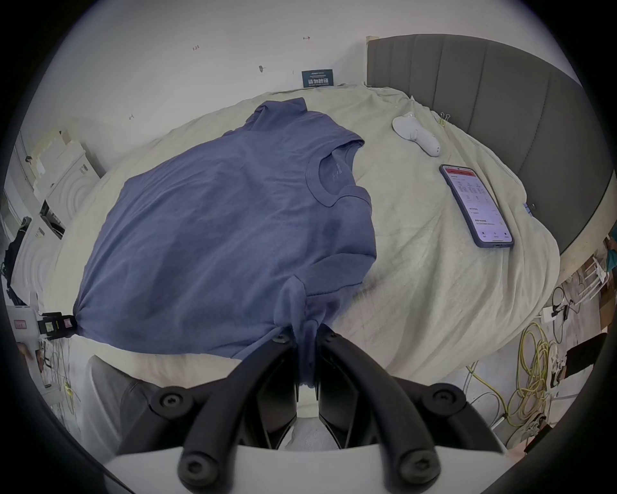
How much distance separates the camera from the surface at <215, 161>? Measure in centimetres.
Looks like 31.7 centimetres.

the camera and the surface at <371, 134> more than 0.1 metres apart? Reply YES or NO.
YES

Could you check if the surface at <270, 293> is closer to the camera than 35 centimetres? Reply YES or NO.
YES

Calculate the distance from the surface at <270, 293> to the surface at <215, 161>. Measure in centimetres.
30.9 centimetres

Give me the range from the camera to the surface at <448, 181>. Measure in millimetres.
That's 218 millimetres.

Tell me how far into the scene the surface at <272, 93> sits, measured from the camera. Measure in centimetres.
Maybe 77.2 centimetres.

